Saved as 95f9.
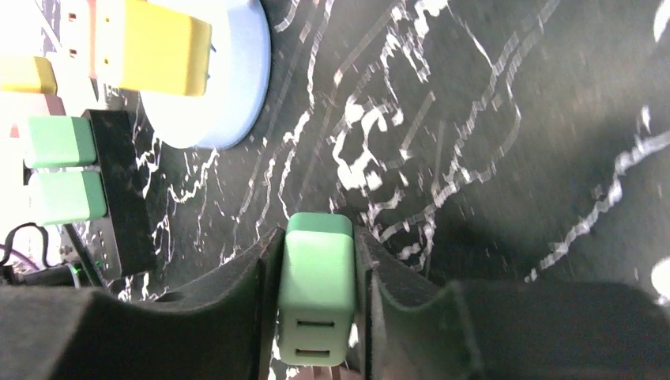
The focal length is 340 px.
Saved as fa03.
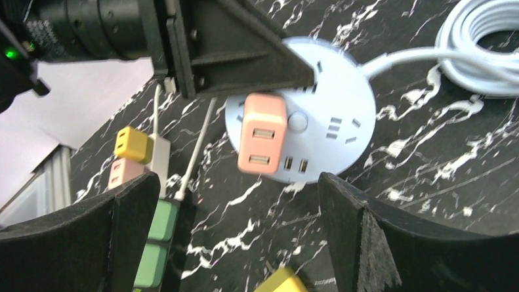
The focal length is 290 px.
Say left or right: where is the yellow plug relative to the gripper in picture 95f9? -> Left.
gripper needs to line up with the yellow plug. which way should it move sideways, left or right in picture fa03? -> Left.
